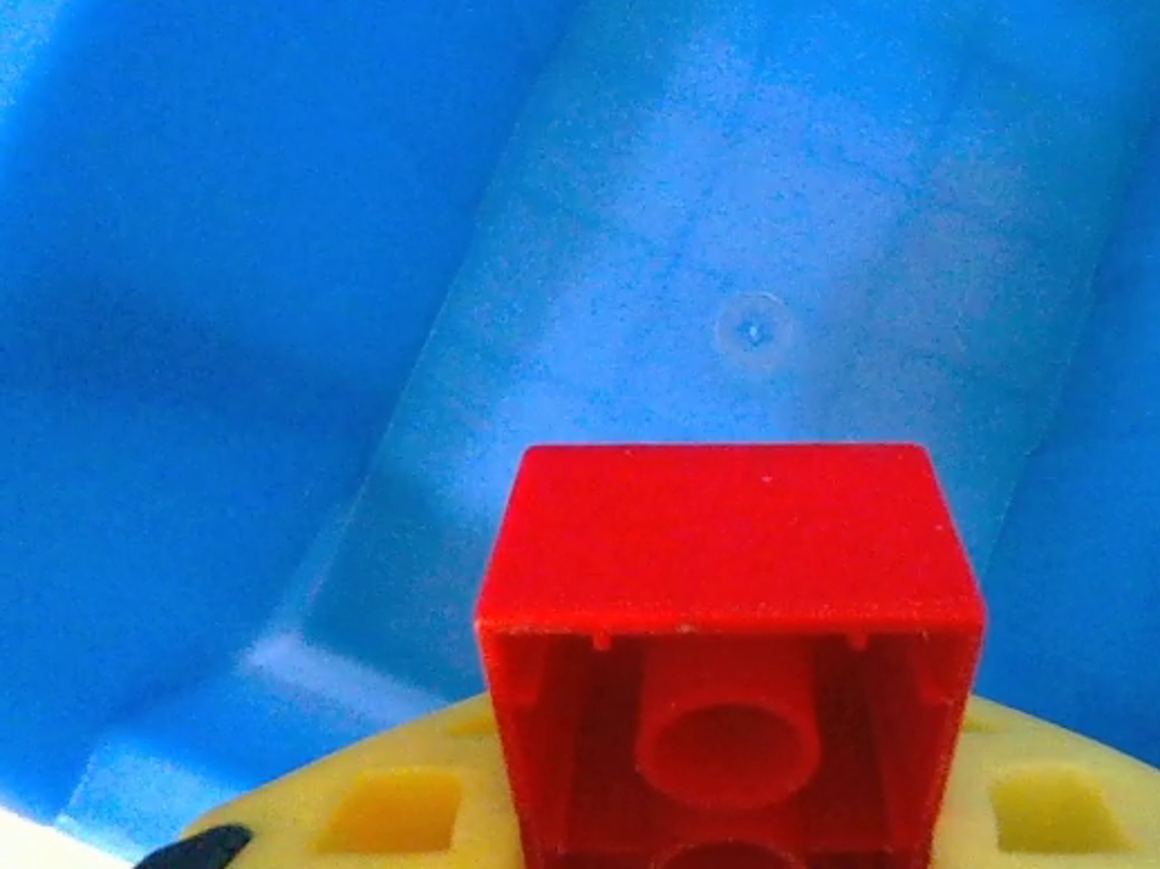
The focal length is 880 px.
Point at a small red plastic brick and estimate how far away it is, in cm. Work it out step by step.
Pixel: (728, 632)
Edges: (491, 689), (968, 689)
Apparent span = 968 - 491 = 477 px
Real span ≈ 3.1 cm
Depth = focal length × real span / apparent span = 880 × 3.1 / 477 = 5.7 cm
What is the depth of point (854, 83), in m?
0.19
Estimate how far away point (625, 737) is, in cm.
6.6
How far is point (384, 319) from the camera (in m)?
0.16
